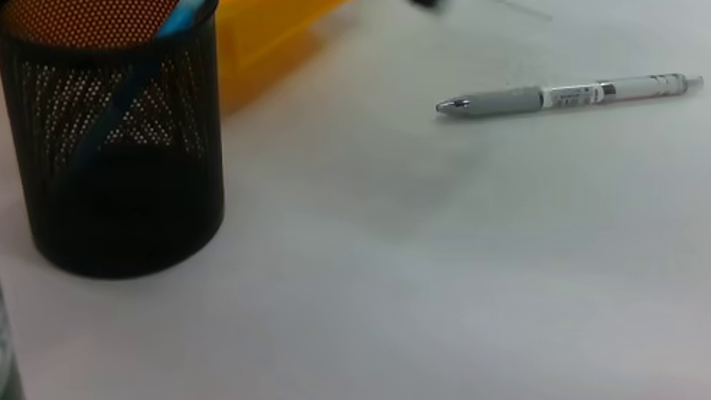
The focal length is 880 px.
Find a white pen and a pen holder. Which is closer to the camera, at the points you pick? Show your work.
White pen: pixel (532, 100), depth ≈ 45.6 cm
Pen holder: pixel (118, 212), depth ≈ 33.2 cm
Depths: 33.2 < 45.6
Closer to the camera: pen holder
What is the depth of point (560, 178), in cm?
41.2
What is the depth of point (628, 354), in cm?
32.3
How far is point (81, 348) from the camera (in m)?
0.316
